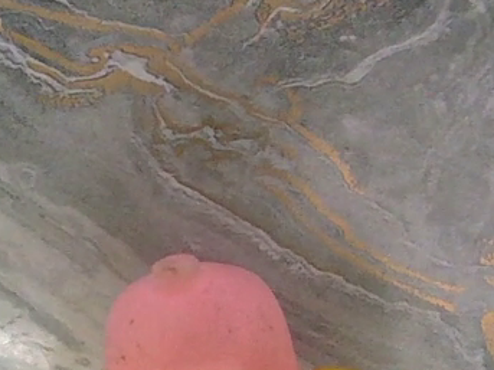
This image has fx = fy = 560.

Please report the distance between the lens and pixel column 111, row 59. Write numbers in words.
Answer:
Ten centimetres
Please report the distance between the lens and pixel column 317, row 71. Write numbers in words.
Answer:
Ten centimetres
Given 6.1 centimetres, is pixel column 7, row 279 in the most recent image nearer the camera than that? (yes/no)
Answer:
No
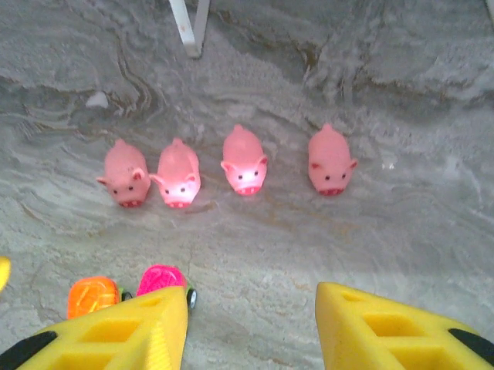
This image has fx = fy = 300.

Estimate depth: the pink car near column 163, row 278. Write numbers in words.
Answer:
Eighteen centimetres
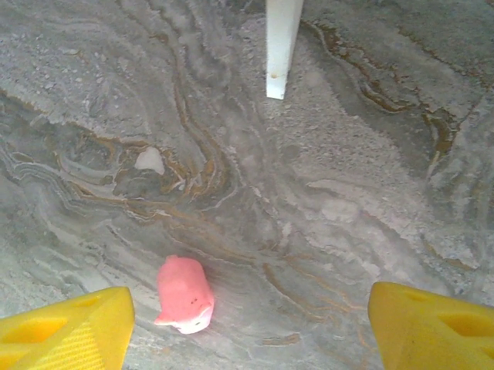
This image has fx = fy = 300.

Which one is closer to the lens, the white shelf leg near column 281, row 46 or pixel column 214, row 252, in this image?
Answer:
The white shelf leg near column 281, row 46
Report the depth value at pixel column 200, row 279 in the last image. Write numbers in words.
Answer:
Eighteen centimetres
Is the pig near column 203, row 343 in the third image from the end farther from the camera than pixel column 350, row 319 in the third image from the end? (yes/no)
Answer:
No
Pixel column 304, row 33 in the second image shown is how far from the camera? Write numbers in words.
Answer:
Twenty-nine centimetres
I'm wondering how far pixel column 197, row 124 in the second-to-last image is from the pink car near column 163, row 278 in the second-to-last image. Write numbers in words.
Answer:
Thirteen centimetres
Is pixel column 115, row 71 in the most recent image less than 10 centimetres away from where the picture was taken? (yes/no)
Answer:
No
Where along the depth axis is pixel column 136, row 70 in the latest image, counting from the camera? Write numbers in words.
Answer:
Twenty-two centimetres
